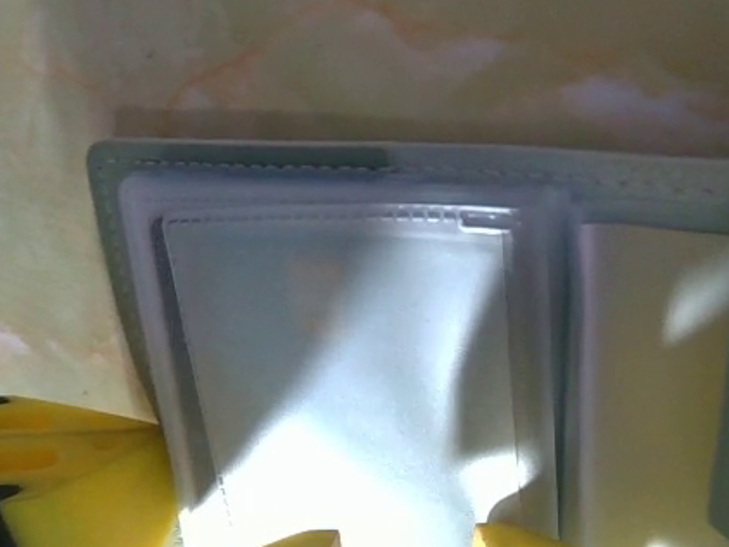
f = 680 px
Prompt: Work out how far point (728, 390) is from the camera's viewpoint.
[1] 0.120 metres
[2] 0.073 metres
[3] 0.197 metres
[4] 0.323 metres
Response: 2

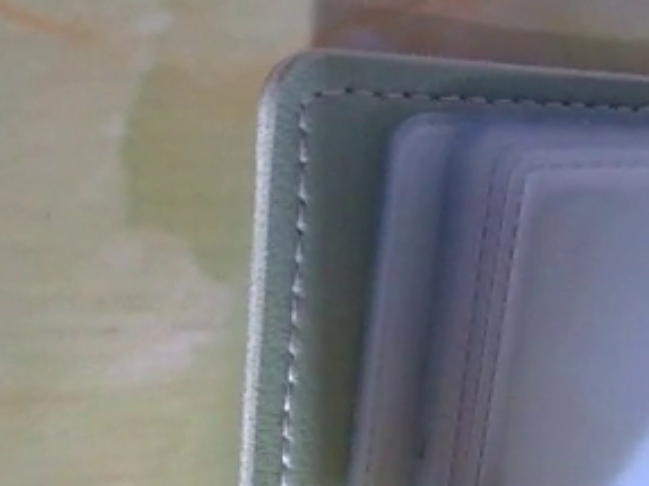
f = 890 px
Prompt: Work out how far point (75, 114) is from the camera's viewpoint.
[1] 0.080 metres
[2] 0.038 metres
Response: 1

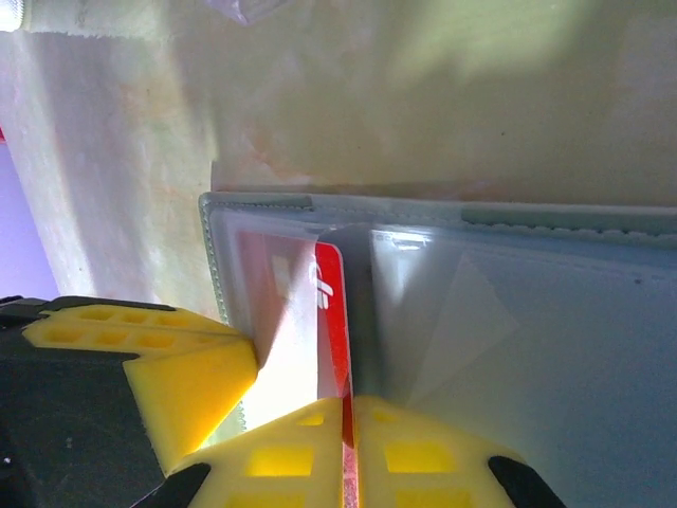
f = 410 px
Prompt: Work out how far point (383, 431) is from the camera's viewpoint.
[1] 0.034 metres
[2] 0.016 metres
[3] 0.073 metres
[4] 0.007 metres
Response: 3

